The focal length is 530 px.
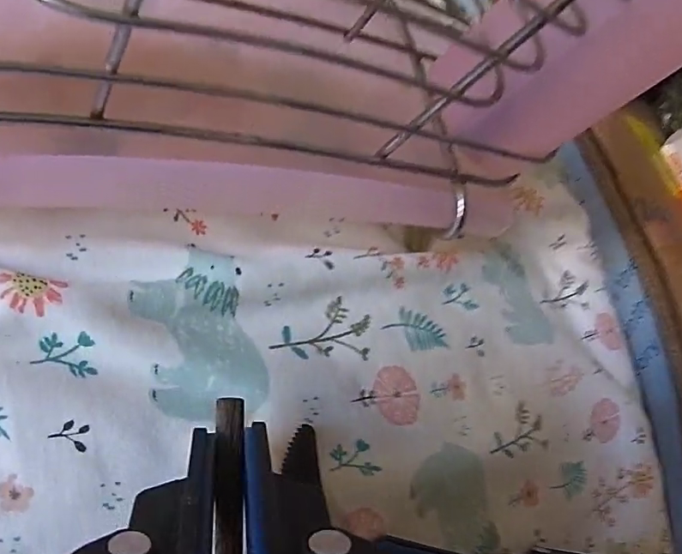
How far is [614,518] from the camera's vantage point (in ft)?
0.759

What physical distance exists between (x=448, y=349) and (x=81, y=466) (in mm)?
148

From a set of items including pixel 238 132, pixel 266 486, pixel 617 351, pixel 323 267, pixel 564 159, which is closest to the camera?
pixel 266 486

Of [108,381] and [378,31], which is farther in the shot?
[378,31]

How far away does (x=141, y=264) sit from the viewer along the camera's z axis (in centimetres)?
15.5

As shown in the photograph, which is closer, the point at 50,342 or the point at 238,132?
the point at 50,342

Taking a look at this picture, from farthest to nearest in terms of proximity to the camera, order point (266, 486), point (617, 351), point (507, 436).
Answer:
point (617, 351) → point (507, 436) → point (266, 486)

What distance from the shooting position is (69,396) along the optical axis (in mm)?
127

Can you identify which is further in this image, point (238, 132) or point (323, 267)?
point (323, 267)

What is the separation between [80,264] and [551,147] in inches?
7.07

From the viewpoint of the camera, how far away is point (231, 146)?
152 mm

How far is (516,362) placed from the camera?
235 millimetres

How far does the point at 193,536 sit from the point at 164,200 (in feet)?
0.318

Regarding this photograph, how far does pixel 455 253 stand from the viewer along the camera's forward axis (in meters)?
0.241

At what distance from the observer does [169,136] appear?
14.1 cm

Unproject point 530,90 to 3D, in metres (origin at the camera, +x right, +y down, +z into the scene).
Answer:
(0.069, -0.065, 0.171)

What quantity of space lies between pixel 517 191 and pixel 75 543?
10.38 inches

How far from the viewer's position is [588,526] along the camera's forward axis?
22.0cm

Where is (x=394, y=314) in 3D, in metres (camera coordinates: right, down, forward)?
(0.021, 0.014, 0.206)

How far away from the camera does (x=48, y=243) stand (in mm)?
142

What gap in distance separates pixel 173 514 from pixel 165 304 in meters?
0.080

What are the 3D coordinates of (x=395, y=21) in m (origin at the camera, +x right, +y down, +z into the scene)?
(0.030, -0.118, 0.226)

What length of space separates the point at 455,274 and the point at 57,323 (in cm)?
16.7
